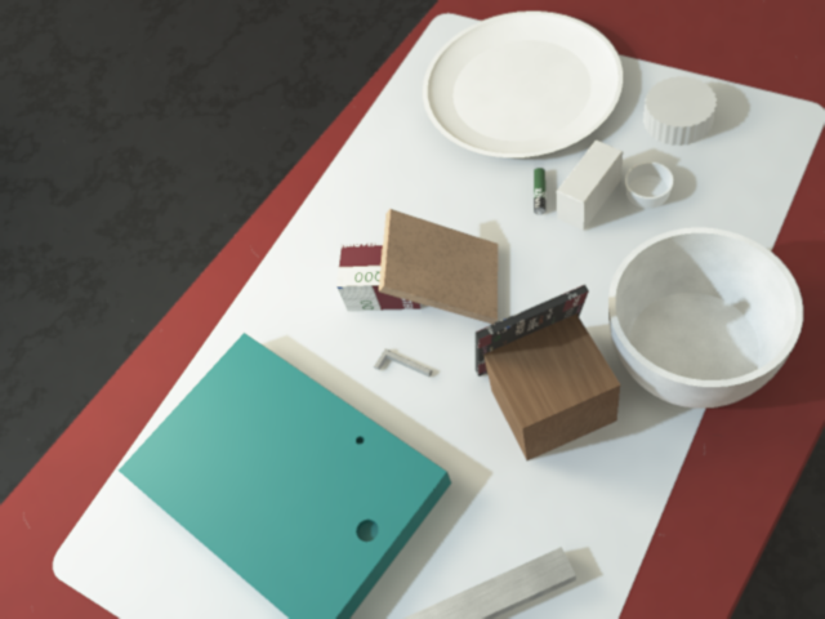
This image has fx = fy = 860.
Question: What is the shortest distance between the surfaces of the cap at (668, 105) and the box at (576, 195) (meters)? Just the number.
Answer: 0.053

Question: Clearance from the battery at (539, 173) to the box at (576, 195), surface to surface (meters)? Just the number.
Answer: 0.011

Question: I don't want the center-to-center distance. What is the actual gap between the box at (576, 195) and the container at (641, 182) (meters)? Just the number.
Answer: 0.006

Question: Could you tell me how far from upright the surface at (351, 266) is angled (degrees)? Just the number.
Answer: 90

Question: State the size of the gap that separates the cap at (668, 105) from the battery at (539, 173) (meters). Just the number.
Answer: 0.099

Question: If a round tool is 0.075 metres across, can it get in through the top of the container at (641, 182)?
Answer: no

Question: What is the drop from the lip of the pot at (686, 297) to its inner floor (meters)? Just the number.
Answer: 0.062

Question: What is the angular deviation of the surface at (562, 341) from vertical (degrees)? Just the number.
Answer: 90

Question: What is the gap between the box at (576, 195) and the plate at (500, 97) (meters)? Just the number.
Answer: 0.025

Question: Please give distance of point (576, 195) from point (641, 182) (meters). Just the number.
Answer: 0.076

